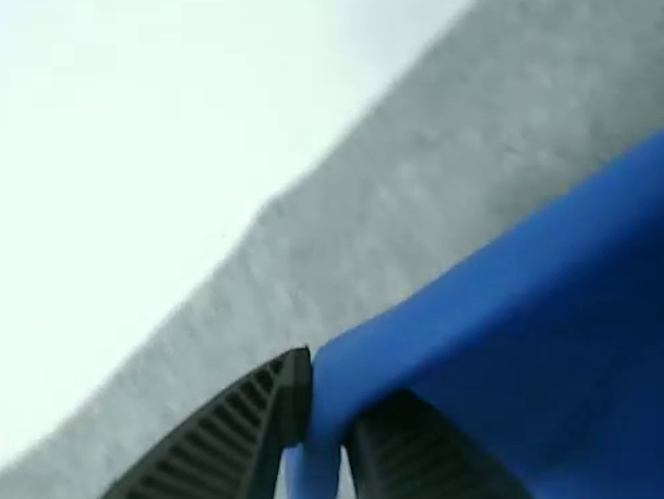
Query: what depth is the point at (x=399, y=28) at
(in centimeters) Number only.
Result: 32.6
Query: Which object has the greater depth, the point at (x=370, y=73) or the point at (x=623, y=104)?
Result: point at (x=370, y=73)
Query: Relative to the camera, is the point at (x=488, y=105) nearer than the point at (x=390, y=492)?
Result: no
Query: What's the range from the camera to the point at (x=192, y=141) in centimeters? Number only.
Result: 36.6
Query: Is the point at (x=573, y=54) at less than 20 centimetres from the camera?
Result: no
